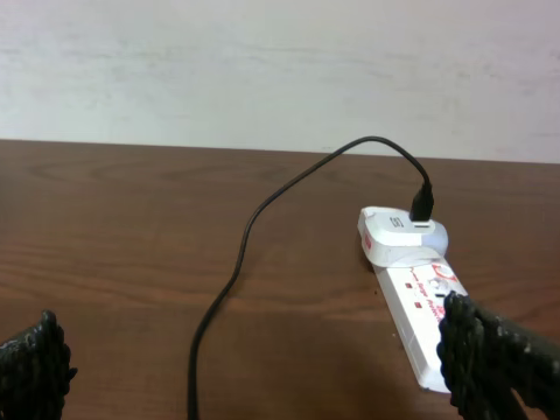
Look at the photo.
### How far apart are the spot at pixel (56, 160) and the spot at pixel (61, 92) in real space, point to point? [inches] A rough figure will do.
4

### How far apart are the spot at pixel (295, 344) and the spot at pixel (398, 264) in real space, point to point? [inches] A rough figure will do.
5

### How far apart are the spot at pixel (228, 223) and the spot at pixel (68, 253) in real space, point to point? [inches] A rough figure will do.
7

